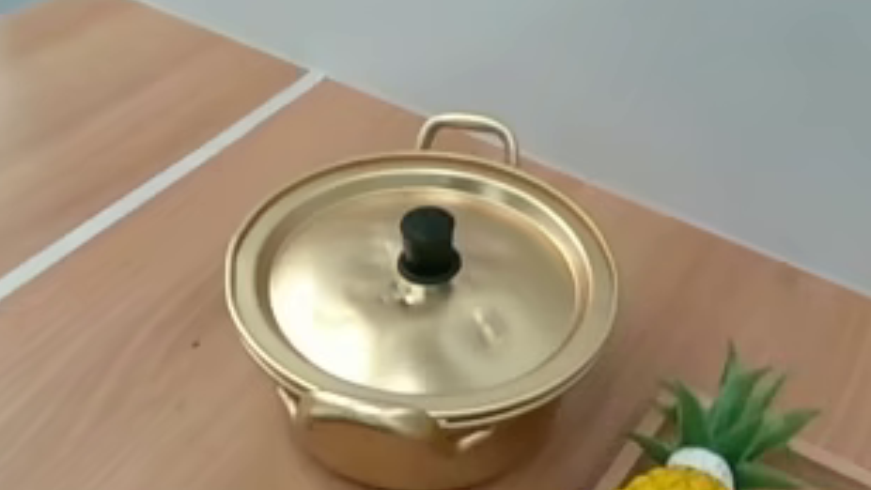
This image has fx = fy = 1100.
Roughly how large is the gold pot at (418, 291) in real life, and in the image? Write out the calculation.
True size ≈ 16.7 cm
Edges: (348, 161), (522, 460)
Size in the image = √((522 - 348)² + (460 - 161)²) = 346 px
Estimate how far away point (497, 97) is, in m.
0.671
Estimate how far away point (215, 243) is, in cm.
59.6
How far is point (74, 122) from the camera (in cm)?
67.0
